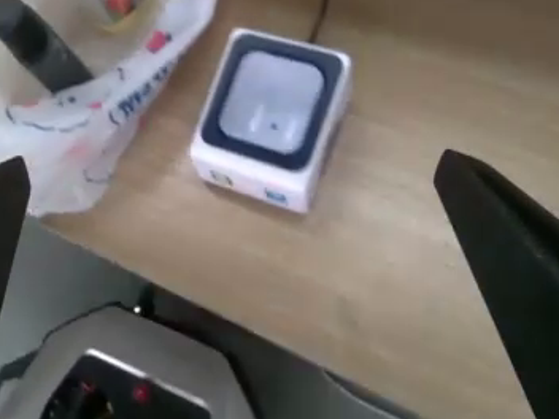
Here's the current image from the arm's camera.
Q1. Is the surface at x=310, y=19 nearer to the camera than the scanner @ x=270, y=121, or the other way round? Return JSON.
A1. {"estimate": "scanner @ x=270, y=121"}

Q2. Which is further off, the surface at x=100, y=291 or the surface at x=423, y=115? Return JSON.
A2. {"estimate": "surface at x=100, y=291"}

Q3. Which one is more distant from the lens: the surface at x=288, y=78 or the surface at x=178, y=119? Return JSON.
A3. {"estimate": "surface at x=178, y=119"}

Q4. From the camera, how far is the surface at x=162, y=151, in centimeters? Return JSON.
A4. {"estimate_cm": 43.9}

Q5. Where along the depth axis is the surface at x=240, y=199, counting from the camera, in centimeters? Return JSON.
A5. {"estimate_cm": 42.4}

